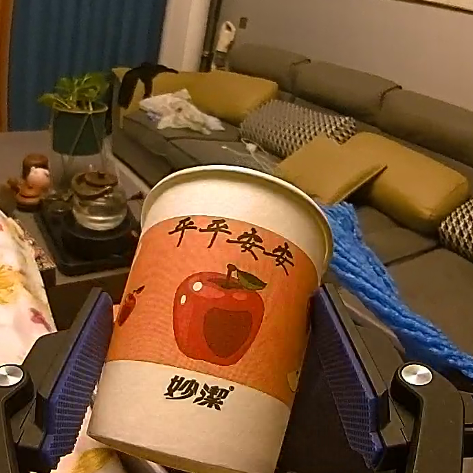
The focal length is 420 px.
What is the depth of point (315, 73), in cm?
237.8
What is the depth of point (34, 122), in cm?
303.6
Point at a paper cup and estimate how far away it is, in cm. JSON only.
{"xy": [196, 388], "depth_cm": 8.8}
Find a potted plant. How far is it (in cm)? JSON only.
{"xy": [78, 106], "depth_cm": 133.2}
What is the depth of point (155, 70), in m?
2.935
